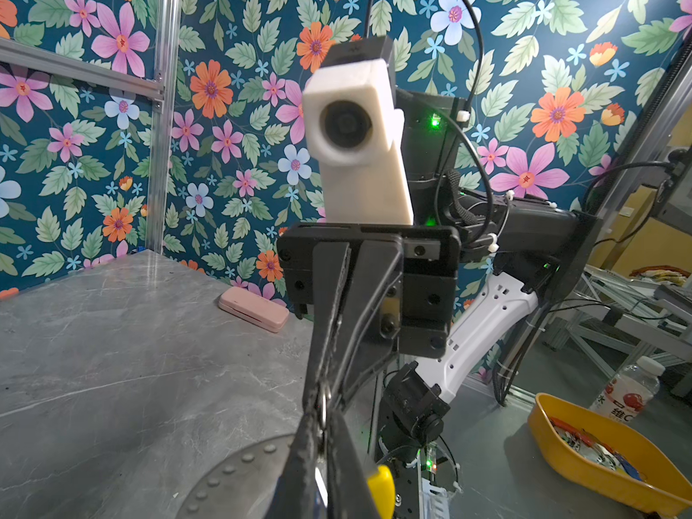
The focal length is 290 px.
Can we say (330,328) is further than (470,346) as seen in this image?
No

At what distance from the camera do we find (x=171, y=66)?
690 mm

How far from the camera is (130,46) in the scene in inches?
23.96

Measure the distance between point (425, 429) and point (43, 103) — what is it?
83.4 cm

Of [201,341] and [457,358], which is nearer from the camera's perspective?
[457,358]

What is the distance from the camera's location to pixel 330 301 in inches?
5.11

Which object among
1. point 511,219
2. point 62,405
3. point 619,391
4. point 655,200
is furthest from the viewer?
point 619,391

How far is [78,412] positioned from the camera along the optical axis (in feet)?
1.234

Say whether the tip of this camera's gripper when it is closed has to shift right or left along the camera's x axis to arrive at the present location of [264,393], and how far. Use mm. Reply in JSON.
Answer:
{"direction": "left", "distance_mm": 140}

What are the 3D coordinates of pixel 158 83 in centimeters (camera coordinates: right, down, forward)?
(-45.8, -40.0, 67.6)

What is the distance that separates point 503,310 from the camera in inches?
16.69

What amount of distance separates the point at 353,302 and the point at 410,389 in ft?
1.226

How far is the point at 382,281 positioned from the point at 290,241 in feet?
0.198

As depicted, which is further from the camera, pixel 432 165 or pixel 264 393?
pixel 264 393

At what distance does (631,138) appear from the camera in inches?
22.83

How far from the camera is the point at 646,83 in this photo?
0.562m

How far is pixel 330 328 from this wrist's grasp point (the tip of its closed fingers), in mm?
37

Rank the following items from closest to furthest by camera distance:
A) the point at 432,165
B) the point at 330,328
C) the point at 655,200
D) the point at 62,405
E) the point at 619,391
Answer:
the point at 330,328, the point at 432,165, the point at 62,405, the point at 655,200, the point at 619,391

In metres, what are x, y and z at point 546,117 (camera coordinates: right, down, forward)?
(0.388, -0.258, 0.599)

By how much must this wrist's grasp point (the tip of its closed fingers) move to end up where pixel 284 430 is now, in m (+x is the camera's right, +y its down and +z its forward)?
(-0.094, 0.210, 0.373)

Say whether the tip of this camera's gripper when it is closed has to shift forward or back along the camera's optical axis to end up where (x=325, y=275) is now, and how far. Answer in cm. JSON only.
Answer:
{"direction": "forward", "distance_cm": 4.8}

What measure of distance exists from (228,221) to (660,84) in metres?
0.931

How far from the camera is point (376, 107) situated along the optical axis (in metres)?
0.108

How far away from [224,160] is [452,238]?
2.422 feet

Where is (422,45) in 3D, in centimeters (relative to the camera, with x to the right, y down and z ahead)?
(15.0, -40.2, 60.0)

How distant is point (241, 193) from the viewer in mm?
766

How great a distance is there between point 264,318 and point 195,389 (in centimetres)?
21.2
